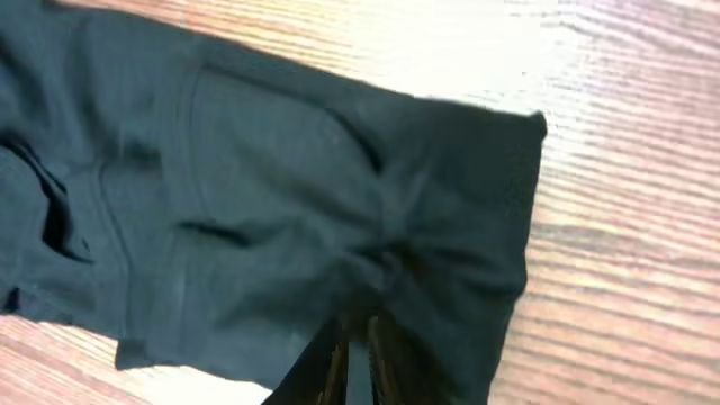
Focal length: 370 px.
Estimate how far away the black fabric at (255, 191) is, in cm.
20.2
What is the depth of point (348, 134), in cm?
17.9
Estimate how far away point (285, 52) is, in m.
0.193
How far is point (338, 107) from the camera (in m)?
0.184
